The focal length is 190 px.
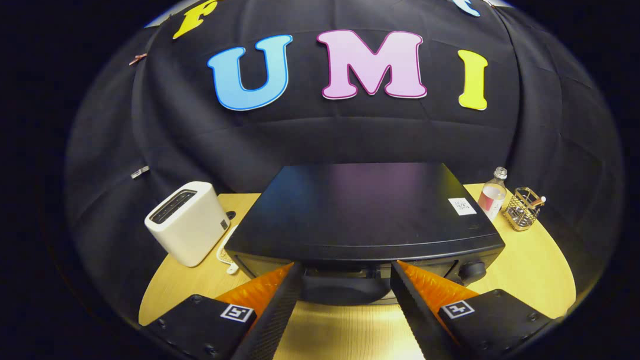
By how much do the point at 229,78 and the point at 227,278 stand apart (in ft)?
2.37

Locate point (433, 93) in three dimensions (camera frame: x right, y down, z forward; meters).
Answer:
(0.381, -0.355, 0.525)

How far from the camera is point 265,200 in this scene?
275 millimetres

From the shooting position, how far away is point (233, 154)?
737 mm

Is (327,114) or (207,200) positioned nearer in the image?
(207,200)

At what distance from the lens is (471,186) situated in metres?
0.55

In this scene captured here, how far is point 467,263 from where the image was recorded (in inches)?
5.78

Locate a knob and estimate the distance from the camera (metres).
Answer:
(472,270), 0.143 metres

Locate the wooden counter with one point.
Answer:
[538,268]

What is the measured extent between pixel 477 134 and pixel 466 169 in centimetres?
18.9

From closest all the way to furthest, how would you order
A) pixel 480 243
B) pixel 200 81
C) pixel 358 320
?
pixel 480 243
pixel 358 320
pixel 200 81

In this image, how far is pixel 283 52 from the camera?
509 mm

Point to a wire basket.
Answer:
(523, 208)

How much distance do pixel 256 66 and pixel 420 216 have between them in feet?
2.31

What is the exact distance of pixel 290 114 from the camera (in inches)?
25.13

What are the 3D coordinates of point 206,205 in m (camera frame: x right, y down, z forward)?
(-0.283, 0.066, 0.417)

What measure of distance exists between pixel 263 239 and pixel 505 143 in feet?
3.28

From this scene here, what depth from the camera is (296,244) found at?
0.19 metres

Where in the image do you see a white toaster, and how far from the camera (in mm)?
(187, 222), 353 mm

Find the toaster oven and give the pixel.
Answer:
(367, 215)

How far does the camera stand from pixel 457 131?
0.58 meters

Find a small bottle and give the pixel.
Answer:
[494,196]

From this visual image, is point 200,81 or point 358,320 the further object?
point 200,81
